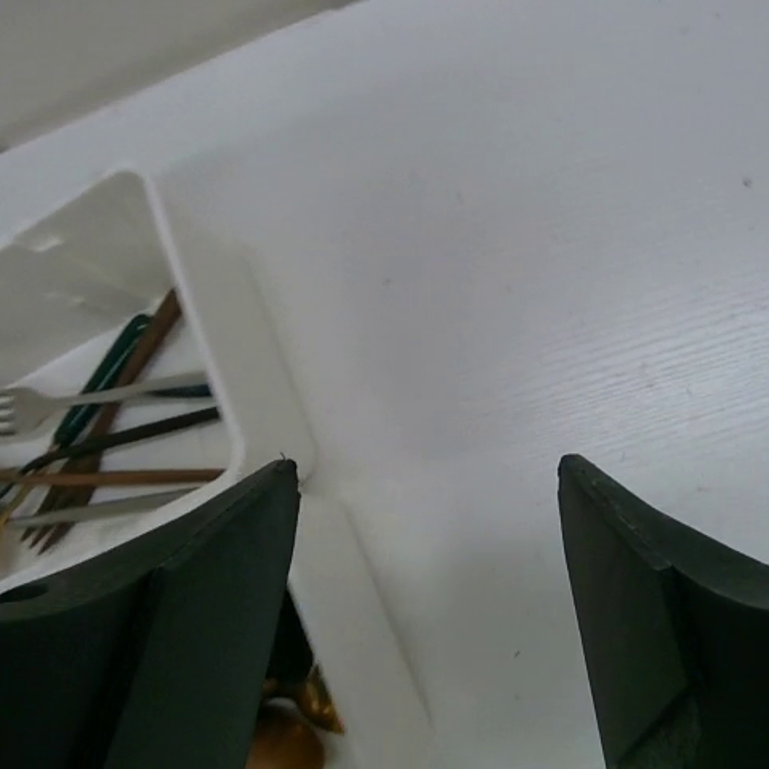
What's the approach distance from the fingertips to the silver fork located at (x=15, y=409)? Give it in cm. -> 12.7
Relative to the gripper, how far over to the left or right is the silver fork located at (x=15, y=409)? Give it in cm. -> left: 22.6
